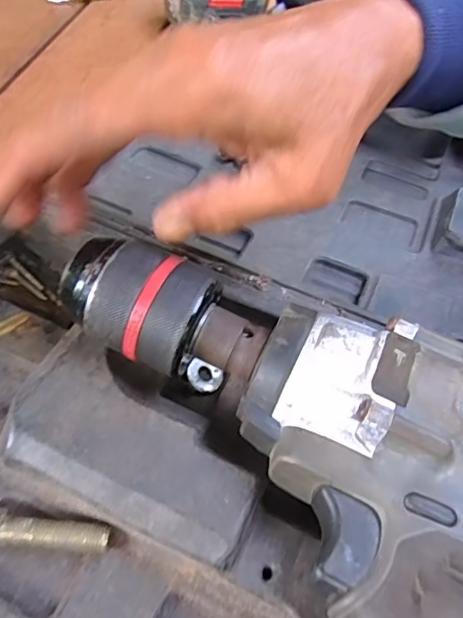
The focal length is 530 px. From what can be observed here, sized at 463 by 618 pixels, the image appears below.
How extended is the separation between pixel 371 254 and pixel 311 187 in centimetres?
14.5

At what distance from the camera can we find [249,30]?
0.170 m

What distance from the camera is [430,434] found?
6.32 inches

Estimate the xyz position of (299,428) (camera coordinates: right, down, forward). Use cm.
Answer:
(2.2, 3.8, 17.3)

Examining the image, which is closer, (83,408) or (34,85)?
(83,408)

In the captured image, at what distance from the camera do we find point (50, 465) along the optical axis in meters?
0.188

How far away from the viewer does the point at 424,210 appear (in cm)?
35.0

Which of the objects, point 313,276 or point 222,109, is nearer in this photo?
point 222,109

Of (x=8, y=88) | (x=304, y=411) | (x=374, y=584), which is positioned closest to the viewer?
(x=374, y=584)

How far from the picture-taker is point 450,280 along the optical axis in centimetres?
30.3

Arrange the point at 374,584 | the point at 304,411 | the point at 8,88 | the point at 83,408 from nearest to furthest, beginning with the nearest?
the point at 374,584 → the point at 304,411 → the point at 83,408 → the point at 8,88

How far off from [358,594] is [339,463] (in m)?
0.035

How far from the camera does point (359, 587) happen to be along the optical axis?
149 mm

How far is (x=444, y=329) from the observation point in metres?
0.276

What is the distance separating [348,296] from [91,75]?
0.302 m

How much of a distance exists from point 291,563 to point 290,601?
1.1cm

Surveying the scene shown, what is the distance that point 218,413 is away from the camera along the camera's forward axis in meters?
0.223

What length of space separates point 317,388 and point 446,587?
63mm

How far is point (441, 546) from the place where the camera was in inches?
6.05

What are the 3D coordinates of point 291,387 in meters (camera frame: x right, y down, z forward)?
(0.020, 0.026, 0.177)

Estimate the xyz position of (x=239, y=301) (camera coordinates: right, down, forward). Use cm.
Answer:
(0.3, -0.3, 22.6)

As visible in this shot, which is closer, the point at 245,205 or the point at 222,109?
the point at 222,109

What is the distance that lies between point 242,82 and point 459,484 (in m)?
0.138
